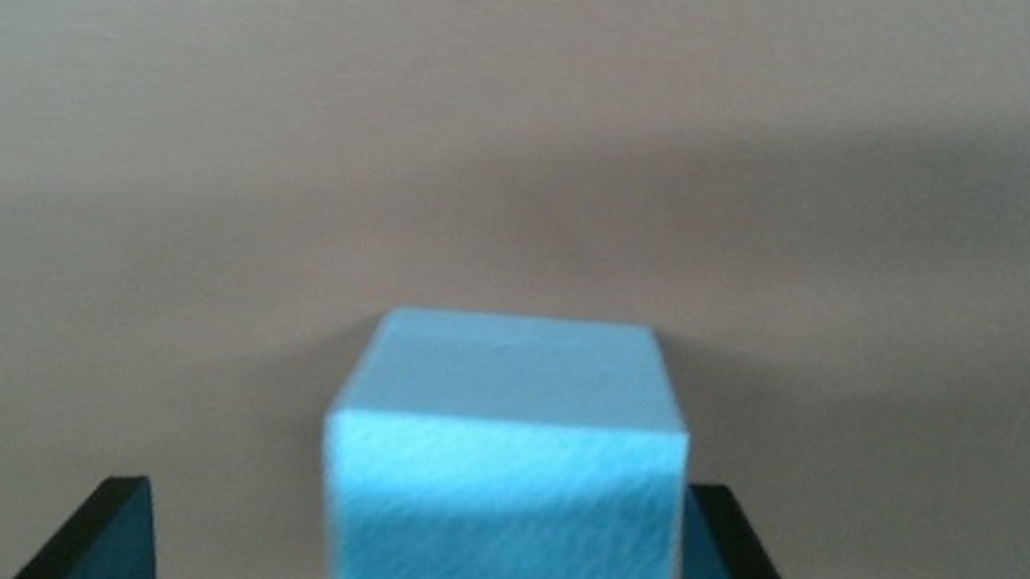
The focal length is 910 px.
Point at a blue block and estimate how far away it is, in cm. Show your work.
Pixel: (505, 451)
Opposite edges: (328, 517), (676, 528)
Size in pixels = √((676 - 328)² + (528 - 517)²) = 348 px
Real size ≈ 5.6 cm
Depth = focal length × real size / size in pixels = 910 × 5.6 / 348 = 14.6 cm
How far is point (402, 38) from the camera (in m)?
0.20
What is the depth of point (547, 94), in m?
0.20
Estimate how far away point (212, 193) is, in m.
0.20
